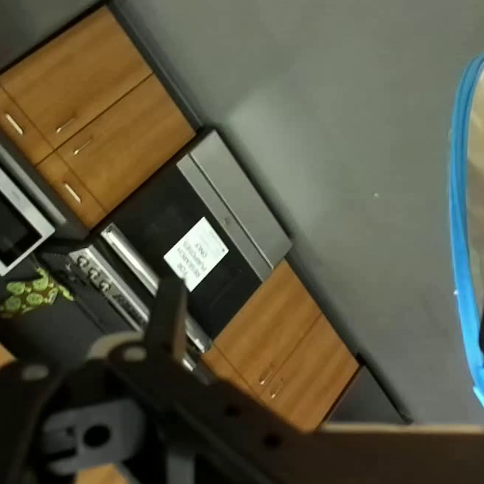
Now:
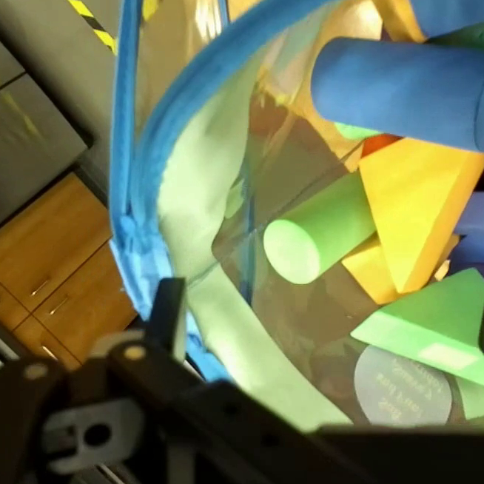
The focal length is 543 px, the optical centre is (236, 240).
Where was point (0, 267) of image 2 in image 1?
[26, 98]
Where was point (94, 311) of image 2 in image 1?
[117, 157]
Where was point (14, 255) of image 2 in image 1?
[40, 87]
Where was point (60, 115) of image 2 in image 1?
out of view
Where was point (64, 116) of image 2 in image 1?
out of view
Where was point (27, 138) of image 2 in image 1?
out of view
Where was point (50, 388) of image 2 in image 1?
on the gripper
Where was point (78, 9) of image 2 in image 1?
out of view
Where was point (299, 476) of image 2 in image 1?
on the gripper
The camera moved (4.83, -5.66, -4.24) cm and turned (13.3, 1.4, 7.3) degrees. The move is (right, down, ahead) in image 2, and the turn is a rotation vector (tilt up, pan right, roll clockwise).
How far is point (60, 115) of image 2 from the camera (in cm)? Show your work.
In image 1: out of view, so can't triangulate
Depth ≈ 236.0 cm
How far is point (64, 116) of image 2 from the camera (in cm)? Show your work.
In image 1: out of view, so can't triangulate
Depth ≈ 241.1 cm
